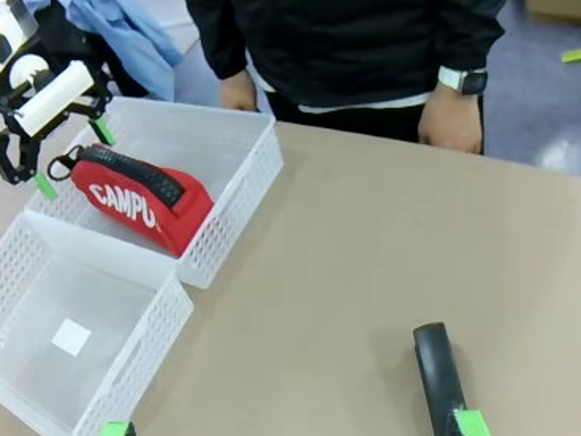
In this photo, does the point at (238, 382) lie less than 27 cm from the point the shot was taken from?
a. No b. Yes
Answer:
a. No
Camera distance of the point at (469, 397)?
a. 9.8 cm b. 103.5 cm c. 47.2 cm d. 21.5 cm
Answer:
c. 47.2 cm
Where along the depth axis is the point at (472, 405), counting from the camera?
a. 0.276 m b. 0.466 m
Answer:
b. 0.466 m
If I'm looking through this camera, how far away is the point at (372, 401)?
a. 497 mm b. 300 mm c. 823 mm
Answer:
a. 497 mm
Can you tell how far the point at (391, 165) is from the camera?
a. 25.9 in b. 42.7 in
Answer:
a. 25.9 in
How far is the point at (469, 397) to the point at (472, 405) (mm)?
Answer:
8 mm
